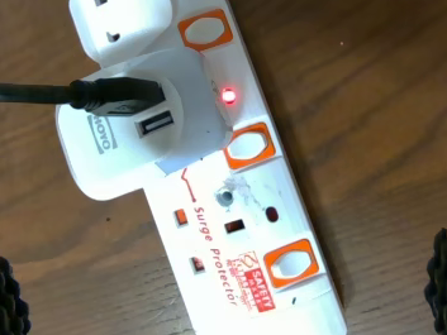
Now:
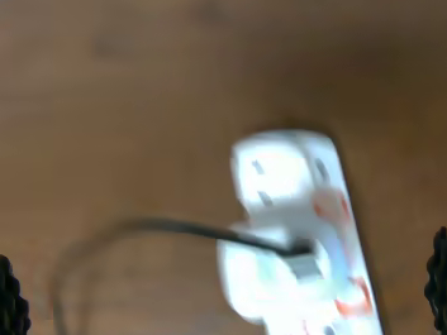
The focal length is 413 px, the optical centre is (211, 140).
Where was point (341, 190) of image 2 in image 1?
[218, 6]
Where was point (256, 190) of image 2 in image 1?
[103, 30]
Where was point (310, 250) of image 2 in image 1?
[155, 96]
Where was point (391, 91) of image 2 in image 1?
out of view
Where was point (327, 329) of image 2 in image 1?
[221, 193]
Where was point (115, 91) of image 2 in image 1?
out of view
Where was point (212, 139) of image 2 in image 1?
out of view
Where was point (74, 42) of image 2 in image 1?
out of view
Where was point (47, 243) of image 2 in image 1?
out of view
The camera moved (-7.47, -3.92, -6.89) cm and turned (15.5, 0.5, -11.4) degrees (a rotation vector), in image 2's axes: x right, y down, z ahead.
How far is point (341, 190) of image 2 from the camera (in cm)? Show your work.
In image 1: (218, 6)
Lens distortion: small
With the camera's turn undone = (218, 6) rotated by (-15.5, -0.5, 11.4) degrees = (228, 125)
Disparity in x = 228 - 341 = -113 px
Pixels from centre = 228 - 211 = 17 px
Depth = (focal length * move right - pixels from centre * move ahead) / disparity = (413 * (-7.47) - 17 * (-6.89)) / (-113) = (-3085.11 - (-117.13)) / (-113) = -2967.98 / (-113) = 26.3 cm
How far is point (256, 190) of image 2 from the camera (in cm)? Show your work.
In image 1: (103, 30)
Lens distortion: small
With the camera's turn undone = (103, 30) rotated by (-15.5, -0.5, 11.4) degrees = (116, 125)
Disparity in x = 116 - 256 = -140 px
Pixels from centre = 116 - 211 = -95 px
Depth = (focal length * move right - pixels from centre * move ahead) / disparity = (413 * (-7.47) - (-95) * (-6.89)) / (-140) = (-3085.11 - 654.55) / (-140) = -3739.66 / (-140) = 26.7 cm
